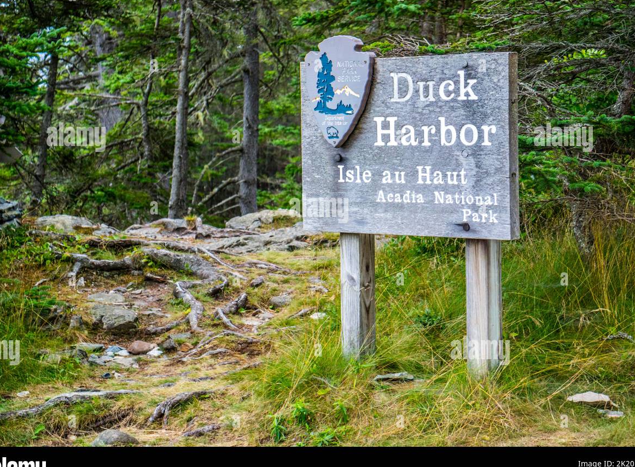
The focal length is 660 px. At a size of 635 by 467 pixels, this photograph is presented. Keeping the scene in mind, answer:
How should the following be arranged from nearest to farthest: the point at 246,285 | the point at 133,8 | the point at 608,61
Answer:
1. the point at 608,61
2. the point at 246,285
3. the point at 133,8

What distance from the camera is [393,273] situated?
21.8 feet

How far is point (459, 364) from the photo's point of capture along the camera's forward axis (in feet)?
15.4

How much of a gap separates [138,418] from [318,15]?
628cm

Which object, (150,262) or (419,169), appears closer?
(419,169)

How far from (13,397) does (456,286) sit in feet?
12.5

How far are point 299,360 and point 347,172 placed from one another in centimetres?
146

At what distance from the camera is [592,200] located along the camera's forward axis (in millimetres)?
5964

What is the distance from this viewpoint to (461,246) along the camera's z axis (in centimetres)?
713

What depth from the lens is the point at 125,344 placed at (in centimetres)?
667

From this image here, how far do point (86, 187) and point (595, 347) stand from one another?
43.9 ft

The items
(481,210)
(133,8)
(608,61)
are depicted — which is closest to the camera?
(481,210)

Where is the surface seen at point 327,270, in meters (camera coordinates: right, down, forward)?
(0.13, 0.49, 8.74)

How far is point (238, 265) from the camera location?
30.6ft

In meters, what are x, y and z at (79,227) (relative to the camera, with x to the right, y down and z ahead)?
(-3.84, -0.10, 10.67)

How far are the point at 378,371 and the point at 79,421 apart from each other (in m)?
2.21

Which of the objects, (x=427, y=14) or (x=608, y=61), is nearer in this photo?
(x=608, y=61)

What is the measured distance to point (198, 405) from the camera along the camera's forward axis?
4981 millimetres

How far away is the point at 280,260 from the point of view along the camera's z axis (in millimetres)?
9774

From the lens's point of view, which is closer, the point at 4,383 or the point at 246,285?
the point at 4,383

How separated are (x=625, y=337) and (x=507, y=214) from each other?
145cm

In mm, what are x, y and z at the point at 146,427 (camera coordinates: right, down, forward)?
(-1228, 1391, 4751)

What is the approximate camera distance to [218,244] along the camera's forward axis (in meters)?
10.9
